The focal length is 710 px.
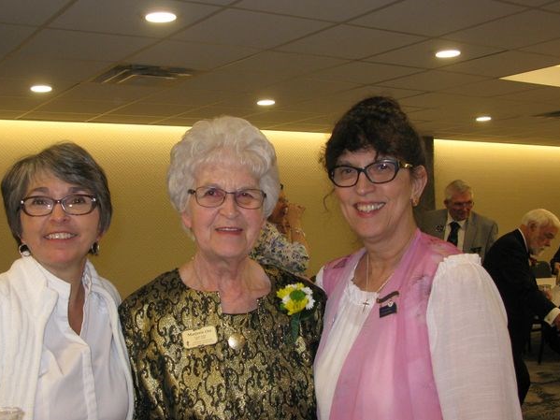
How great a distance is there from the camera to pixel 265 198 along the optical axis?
2.34m

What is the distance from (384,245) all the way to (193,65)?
4428mm

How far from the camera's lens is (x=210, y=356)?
7.04 feet

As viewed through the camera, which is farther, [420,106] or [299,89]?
[420,106]

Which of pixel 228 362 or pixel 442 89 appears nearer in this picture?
pixel 228 362

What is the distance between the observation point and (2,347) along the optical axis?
187cm

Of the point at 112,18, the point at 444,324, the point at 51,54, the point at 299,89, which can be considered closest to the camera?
the point at 444,324

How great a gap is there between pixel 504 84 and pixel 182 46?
3705mm

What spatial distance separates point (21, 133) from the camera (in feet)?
31.2

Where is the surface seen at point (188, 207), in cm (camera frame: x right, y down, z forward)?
(-29, -1, 228)

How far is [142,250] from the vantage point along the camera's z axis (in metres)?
10.5

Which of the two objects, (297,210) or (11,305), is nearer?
(11,305)

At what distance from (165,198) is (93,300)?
8484 mm

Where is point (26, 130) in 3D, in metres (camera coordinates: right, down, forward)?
(-3.43, -1.08, 9.54)

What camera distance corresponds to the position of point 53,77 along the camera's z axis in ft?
21.2

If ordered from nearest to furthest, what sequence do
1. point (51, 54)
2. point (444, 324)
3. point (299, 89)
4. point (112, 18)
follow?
point (444, 324) → point (112, 18) → point (51, 54) → point (299, 89)

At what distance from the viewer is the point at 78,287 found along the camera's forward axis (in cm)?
223

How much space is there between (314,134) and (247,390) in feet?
32.7

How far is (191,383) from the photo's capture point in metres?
2.10

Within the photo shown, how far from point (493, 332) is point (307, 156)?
33.4ft

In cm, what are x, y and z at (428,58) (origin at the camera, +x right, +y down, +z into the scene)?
(129, -131, 627)

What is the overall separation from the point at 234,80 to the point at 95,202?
496 cm

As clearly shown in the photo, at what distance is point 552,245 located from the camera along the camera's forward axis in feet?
47.0
